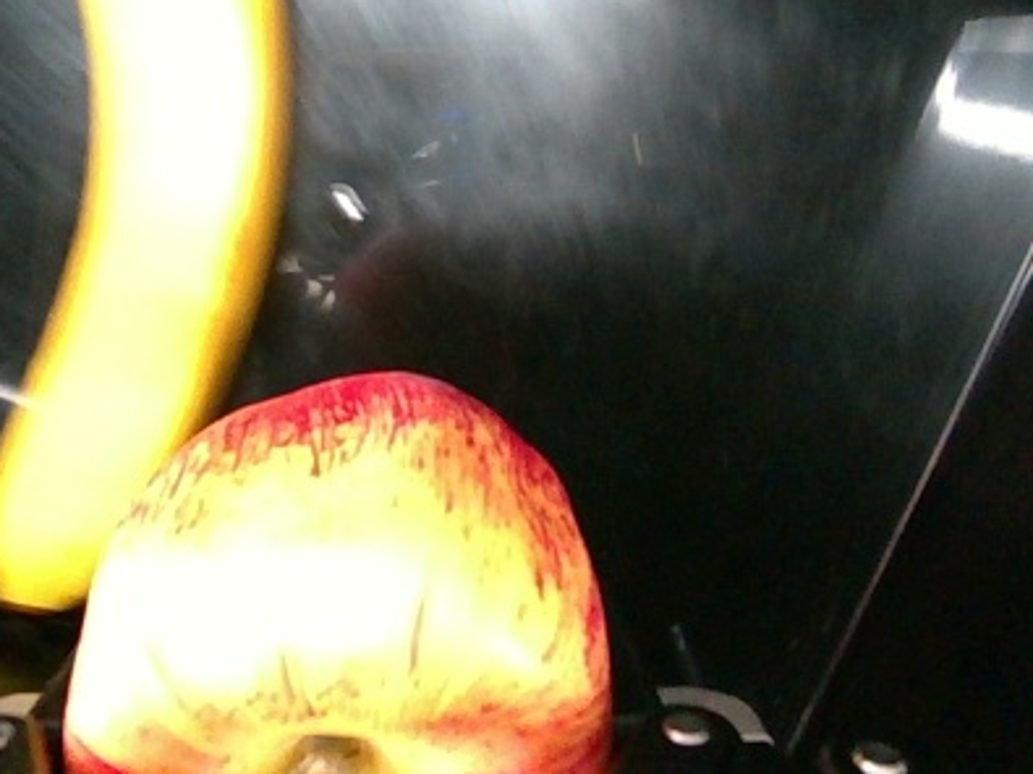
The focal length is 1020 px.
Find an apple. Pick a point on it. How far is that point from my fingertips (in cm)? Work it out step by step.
Where the fingertips would meet: at (368, 632), depth ~ 16.4 cm
Apple: at (346, 649), depth ~ 10.4 cm
Ahead = object depth - fingertip depth = 10.4 - 16.4 = -6.0 cm
Right of the fingertips ~ 0.2 cm
Down from the fingertips ~ -2.1 cm
Distance = sqrt(ahead**2 + right**2 + down**2) = sqrt((-6.0)**2 + 0.2**2 + (-2.1)**2) = 6.4 cm
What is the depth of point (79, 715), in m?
0.109
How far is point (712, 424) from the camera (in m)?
0.242
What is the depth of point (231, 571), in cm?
10.7
